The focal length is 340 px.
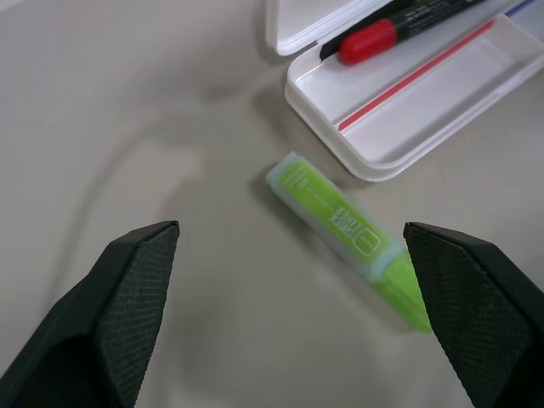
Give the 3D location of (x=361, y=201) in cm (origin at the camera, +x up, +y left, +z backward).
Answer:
(0.2, -5.0, -18.5)

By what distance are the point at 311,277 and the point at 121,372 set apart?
4.69 inches

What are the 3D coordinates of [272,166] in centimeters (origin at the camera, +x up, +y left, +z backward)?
(2.2, 0.0, -19.2)

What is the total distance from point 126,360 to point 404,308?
126 mm

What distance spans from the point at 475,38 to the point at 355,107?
93 mm

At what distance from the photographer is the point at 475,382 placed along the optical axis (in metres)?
0.069

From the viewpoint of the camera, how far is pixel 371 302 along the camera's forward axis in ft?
0.547

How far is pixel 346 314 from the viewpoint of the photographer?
0.541ft

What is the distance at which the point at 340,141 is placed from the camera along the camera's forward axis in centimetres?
18.1

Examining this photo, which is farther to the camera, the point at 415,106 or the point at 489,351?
the point at 415,106

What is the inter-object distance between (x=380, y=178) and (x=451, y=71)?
8.7 cm

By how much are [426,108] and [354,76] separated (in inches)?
1.86

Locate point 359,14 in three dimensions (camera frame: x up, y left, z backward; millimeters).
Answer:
(115, -53, -200)

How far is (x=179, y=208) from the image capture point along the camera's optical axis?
7.23 inches

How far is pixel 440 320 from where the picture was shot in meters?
0.082

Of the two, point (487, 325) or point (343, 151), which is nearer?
point (487, 325)

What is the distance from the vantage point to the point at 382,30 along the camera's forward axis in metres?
0.199

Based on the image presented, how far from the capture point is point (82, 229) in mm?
180

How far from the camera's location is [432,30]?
0.696 feet

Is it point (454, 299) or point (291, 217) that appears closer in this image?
point (454, 299)

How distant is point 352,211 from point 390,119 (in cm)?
7.0
